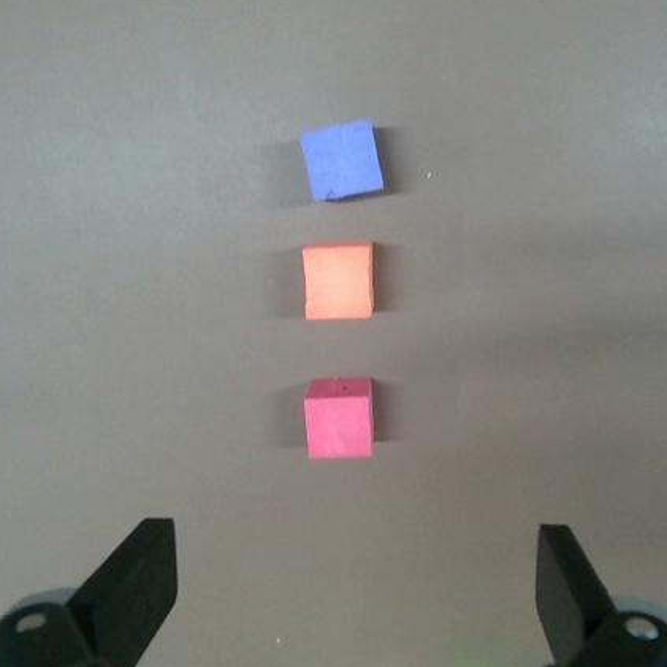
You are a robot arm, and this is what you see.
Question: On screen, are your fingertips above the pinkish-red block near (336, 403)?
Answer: No.

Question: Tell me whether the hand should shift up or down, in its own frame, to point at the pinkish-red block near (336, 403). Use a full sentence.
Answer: In the gripper frame, pointing straight at the pinkish-red block near (336, 403) requires the gripper to move down.

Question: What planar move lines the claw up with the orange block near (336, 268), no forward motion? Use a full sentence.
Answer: To center the orange block near (336, 268) on the tool axis, the gripper moves 43 millimetres to the left and 80 millimetres up.

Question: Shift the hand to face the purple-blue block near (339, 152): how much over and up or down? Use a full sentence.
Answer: The horizontal and vertical correction to target the purple-blue block near (339, 152) is 38 millimetres to the left and 178 millimetres up.

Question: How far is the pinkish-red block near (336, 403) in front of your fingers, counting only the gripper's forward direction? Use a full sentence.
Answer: Projected onto the approach axis, the distance from the fingertips to the pinkish-red block near (336, 403) comes to 402 millimetres.

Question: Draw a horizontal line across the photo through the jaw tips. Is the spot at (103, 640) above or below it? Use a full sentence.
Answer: In the photo, the spot at (103, 640) is below the jaw tips.

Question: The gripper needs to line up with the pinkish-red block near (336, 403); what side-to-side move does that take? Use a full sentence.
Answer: The side offset from the fingertips to the pinkish-red block near (336, 403) works out to 46 millimetres to the left.

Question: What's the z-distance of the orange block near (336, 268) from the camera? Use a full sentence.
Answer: From the viewpoint of this photo, the orange block near (336, 268) is 543 millimetres away.

